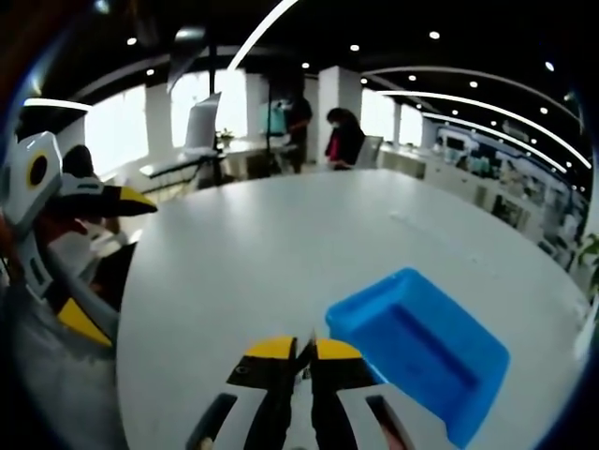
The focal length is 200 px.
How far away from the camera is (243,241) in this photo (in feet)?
1.136

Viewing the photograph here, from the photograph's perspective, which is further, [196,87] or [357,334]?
[196,87]

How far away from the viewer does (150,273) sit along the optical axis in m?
0.255

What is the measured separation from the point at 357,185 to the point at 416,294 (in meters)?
0.571

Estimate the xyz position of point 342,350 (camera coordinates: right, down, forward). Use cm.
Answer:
(2.0, 5.6, 8.8)

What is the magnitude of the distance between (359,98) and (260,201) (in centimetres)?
391.5

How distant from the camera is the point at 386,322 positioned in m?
0.202

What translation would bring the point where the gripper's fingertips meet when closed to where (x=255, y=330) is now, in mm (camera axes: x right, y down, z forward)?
(-54, 37, 71)

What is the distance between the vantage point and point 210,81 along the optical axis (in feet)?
1.809

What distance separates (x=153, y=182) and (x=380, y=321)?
4.326m

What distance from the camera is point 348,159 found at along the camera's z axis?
5.653 feet

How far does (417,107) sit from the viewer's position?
13.406ft

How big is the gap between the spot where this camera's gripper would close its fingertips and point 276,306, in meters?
0.110

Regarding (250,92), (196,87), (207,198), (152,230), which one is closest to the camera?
(152,230)

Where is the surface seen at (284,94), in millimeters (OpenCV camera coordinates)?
(-152, -1231, 1350)

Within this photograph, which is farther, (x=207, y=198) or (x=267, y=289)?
(x=207, y=198)

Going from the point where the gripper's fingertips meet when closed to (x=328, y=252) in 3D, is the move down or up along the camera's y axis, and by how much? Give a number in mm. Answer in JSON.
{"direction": "up", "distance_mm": 40}

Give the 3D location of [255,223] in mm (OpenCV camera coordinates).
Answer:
(-98, -34, 407)

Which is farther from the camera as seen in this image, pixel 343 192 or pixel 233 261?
pixel 343 192

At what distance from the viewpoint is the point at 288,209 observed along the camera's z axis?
47.1 cm

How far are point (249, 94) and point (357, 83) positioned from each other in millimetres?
2140

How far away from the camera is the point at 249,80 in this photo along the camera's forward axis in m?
2.930

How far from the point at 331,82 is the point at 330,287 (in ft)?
12.850

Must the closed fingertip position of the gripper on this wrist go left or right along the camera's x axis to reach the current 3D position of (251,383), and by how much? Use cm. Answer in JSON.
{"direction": "left", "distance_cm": 2.3}

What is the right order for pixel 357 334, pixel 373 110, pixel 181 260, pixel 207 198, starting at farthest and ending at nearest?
1. pixel 373 110
2. pixel 207 198
3. pixel 181 260
4. pixel 357 334

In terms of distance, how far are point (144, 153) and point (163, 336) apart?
4.195 metres

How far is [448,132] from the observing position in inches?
146.90
